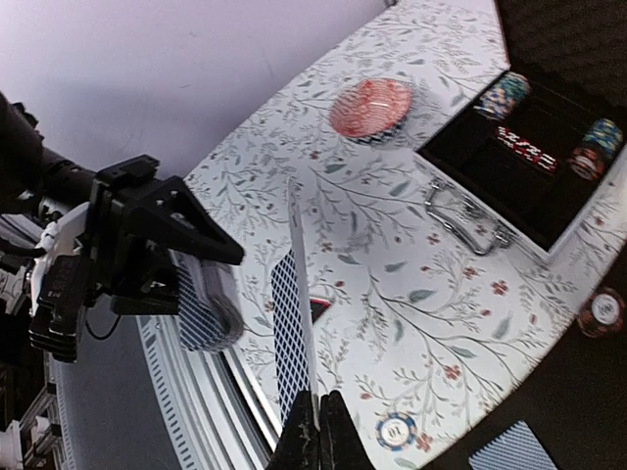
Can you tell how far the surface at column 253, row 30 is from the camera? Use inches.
Its depth is about 23.6 in.
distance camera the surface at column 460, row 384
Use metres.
Roughly 0.274 m.
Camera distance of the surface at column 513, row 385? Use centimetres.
Around 24.9 cm.
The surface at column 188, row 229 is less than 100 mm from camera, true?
No.
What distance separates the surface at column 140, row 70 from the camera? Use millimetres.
538 mm.
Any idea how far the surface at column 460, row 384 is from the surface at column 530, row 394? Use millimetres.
Close to 69 mm.
